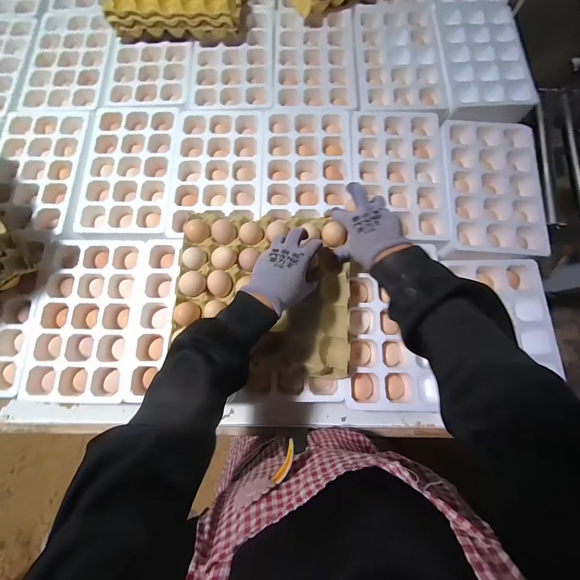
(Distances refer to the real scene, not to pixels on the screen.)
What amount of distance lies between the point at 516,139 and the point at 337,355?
25.00 inches

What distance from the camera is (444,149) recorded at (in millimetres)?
584

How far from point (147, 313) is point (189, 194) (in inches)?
10.35

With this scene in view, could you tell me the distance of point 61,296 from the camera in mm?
529

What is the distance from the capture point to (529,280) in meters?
0.512

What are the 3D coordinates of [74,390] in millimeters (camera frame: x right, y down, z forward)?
(-394, 184, 497)

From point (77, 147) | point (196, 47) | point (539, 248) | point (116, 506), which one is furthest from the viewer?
point (196, 47)

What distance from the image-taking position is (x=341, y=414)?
0.521 meters

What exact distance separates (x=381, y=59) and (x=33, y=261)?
89.0 centimetres

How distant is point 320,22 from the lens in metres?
0.683

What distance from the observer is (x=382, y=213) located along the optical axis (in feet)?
1.280

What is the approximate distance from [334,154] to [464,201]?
0.299 m

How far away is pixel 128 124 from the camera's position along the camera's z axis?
610mm

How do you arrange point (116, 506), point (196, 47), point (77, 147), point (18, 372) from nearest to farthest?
point (116, 506), point (18, 372), point (77, 147), point (196, 47)

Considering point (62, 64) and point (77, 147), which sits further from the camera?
point (62, 64)

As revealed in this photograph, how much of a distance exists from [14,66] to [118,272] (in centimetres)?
62.0

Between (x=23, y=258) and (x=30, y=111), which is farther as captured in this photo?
(x=30, y=111)

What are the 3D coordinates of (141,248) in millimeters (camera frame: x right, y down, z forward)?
(-290, -81, 531)

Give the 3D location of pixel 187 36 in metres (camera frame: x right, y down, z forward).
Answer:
(-0.248, -0.617, 0.660)

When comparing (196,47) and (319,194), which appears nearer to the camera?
(319,194)

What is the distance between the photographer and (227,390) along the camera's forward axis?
1.051ft

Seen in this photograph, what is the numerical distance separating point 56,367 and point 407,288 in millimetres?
599

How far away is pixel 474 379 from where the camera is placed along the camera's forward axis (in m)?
0.272
